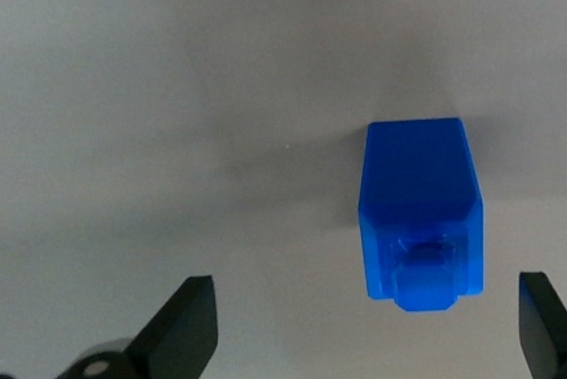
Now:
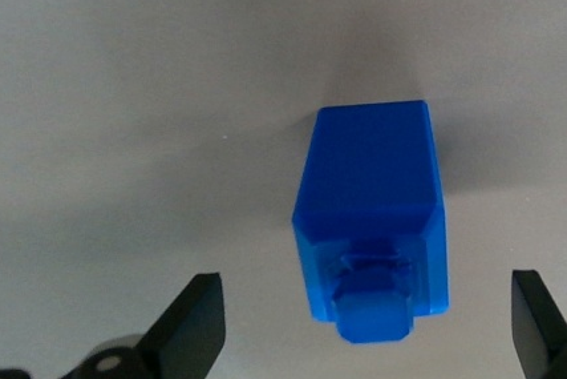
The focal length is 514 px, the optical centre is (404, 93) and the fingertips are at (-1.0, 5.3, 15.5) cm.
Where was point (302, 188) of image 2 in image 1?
[363, 183]
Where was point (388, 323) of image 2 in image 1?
[436, 297]
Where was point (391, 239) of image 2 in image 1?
[439, 225]
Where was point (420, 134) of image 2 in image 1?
[458, 144]
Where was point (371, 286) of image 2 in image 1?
[425, 262]
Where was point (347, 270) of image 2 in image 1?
[403, 251]
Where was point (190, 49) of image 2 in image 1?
[263, 69]
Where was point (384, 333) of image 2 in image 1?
[433, 304]
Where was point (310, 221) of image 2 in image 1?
[373, 208]
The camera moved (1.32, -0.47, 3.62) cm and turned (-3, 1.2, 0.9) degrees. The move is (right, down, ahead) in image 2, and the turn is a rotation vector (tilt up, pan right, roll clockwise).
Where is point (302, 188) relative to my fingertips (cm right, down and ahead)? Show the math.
Match in image 1: (363, 183)
Lens distortion: small
With the camera's turn undone = (363, 183) rotated by (3, -1.2, -0.9) degrees = (354, 156)
Shift in x = 354 - 302 = 52 px
Pixels from centre = 354 - 404 = -50 px
Depth = (focal length × move right - pixels from centre × move ahead) / shift = (514 × 1.32 - (-50) × 3.62) / 52 = (678.48 - (-181)) / 52 = 859.48 / 52 = 16.5 cm
Right of the camera = (x - centre x) × depth / focal length = (302 - 404) × 16.5 / 514 = -3.3 cm
Down from the camera = (y - centre y) × depth / focal length = (188 - 93) × 16.5 / 514 = 3.0 cm
Offset = (right, down, depth) - fingertips = (-3.3, 3.0, 16.5) - (-1.0, 5.3, 15.5) = (-2.3, -2.3, 1.0) cm
If I closed now, would that point be between the fingertips? no
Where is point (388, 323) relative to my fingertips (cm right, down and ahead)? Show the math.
Match in image 1: (436, 297)
Lens distortion: small
With the camera's turn undone = (436, 297) rotated by (3, -1.2, -0.9) degrees = (428, 266)
Shift in y = 266 - 323 = -57 px
Pixels from centre = 266 - 93 = 173 px
Depth = (focal length × move down - pixels from centre × move ahead) / shift = (514 × (-0.47) - 173 × 3.62) / (-57) = (-241.58 - 626.26) / (-57) = -867.84 / (-57) = 15.2 cm
Right of the camera = (x - centre x) × depth / focal length = (388 - 404) × 15.2 / 514 = -0.5 cm
Down from the camera = (y - centre y) × depth / focal length = (323 - 93) × 15.2 / 514 = 6.8 cm
Offset = (right, down, depth) - fingertips = (-0.5, 6.8, 15.2) - (-1.0, 5.3, 15.5) = (0.5, 1.5, -0.3) cm
If I closed now, would that point be between the fingertips? maybe
